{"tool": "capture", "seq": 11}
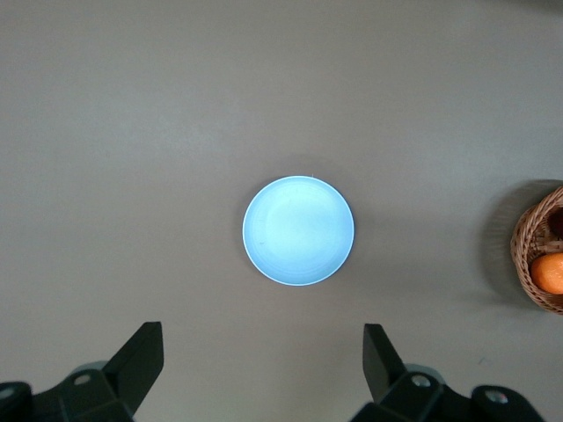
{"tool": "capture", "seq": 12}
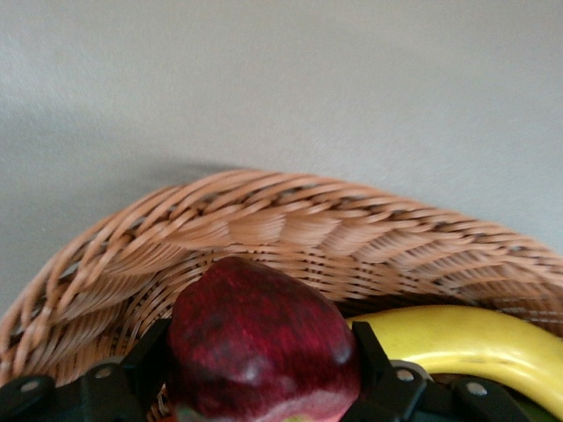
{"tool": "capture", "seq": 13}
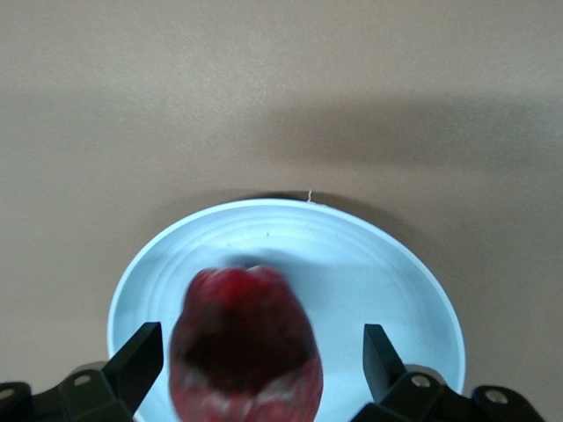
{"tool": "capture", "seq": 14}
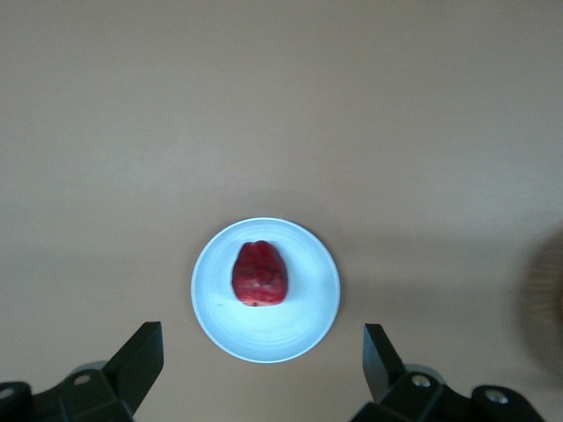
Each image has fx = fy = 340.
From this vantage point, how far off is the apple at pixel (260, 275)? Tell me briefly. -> Roughly 41.1 cm.
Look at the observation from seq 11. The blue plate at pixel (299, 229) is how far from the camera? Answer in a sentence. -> The depth is 62.7 cm.
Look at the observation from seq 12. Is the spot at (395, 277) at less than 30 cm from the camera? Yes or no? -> Yes.
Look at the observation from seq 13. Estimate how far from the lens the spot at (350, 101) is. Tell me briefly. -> 16.9 cm, roughly.
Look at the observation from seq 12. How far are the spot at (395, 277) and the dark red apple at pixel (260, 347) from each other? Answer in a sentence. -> The distance is about 12.6 cm.
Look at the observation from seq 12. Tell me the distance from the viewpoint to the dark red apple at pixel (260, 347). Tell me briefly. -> Roughly 11.3 cm from the viewpoint.
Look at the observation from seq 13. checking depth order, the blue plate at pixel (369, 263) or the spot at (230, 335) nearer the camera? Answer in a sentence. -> The spot at (230, 335) is in front.
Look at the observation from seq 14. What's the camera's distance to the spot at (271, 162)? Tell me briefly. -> Roughly 47.7 cm from the viewpoint.
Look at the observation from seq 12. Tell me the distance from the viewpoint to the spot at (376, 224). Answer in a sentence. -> That's 15.5 cm.
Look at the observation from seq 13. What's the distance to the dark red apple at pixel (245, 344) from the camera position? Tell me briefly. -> Maybe 13.6 cm.
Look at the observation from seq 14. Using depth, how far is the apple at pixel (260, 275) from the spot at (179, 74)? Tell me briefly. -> Looks like 30.4 cm.
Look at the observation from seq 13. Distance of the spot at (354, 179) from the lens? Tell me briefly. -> Looks like 18.0 cm.
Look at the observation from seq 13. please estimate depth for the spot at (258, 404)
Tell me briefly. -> Close to 12.8 cm.
